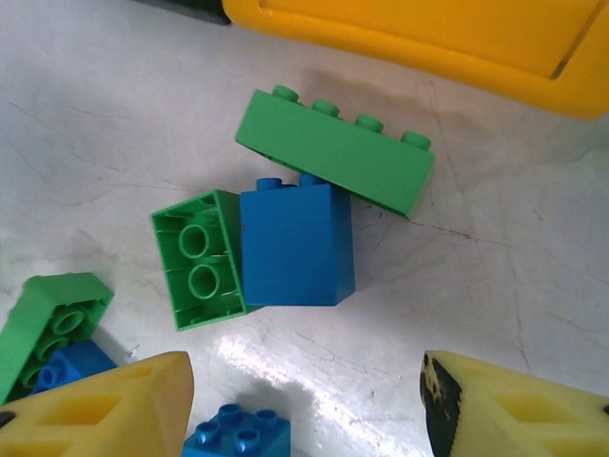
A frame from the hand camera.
**From the tips of the fingers, how far forward along the approach axis is the tall blue brick at pixel column 297, row 246? (Unit: centimetres) Reply in plain English.**
To be level with the tall blue brick at pixel column 297, row 246, the gripper must still advance 3.8 centimeters.

**Find the gripper displacement, left-right and up-down in the camera view, that aligns it with the tall blue brick at pixel column 297, row 246. (Unit: centimetres) Reply in plain English.**
To point right at the tall blue brick at pixel column 297, row 246, I need to shift 0.3 centimeters to the left and 1.5 centimeters up.

**How far off are the gripper fingertips from the long green brick at pixel column 334, row 157? (Unit: centimetres) Reply in plain English.**
The long green brick at pixel column 334, row 157 lies roughly 6.3 centimeters from the fingertips.

